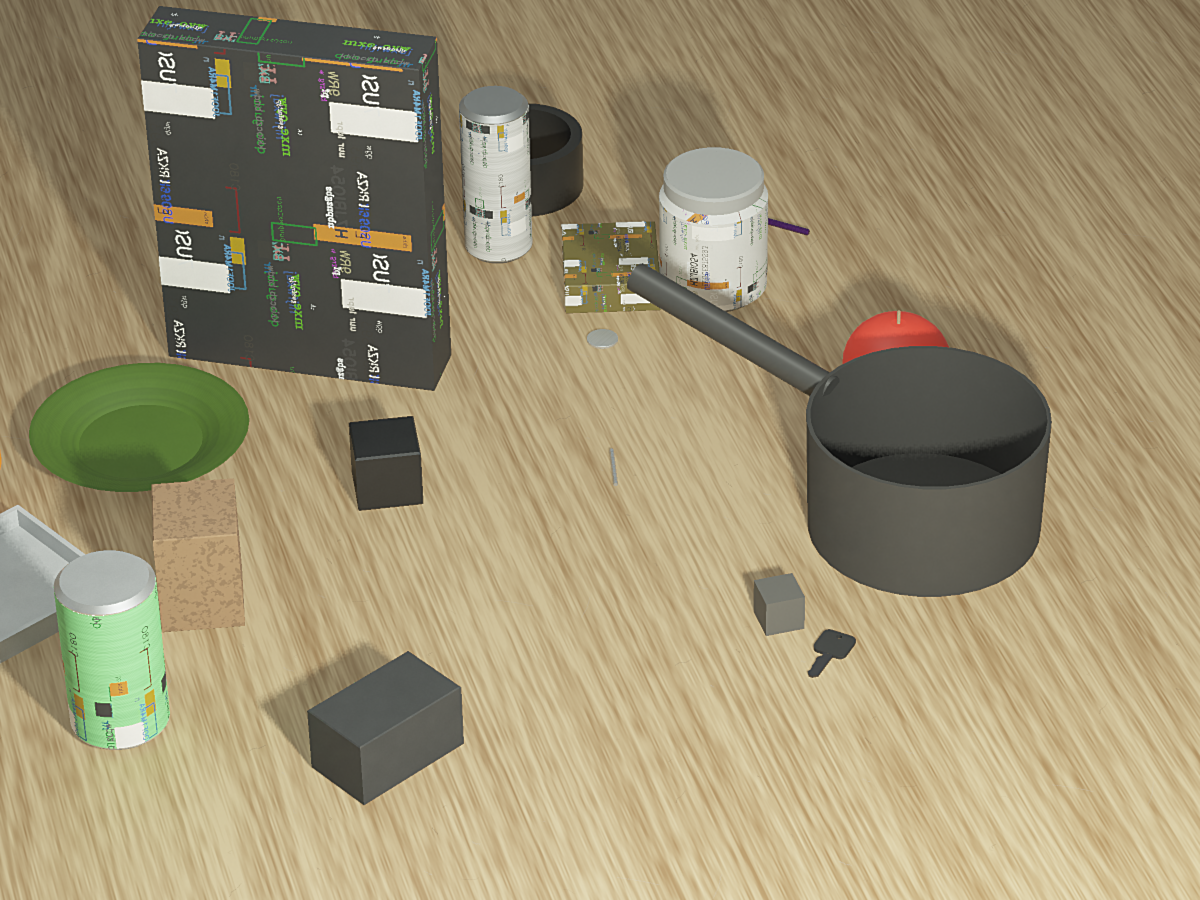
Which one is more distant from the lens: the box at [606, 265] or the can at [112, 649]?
The box.
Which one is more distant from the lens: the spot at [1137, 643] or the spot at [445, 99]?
The spot at [445, 99].
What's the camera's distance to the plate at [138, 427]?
Roughly 9.3 feet.
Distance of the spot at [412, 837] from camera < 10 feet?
Yes.
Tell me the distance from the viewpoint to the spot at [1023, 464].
Roughly 8.7 feet.
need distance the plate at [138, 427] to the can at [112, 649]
Roughly 1.2 feet.
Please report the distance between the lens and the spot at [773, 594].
Roughly 8.6 feet.
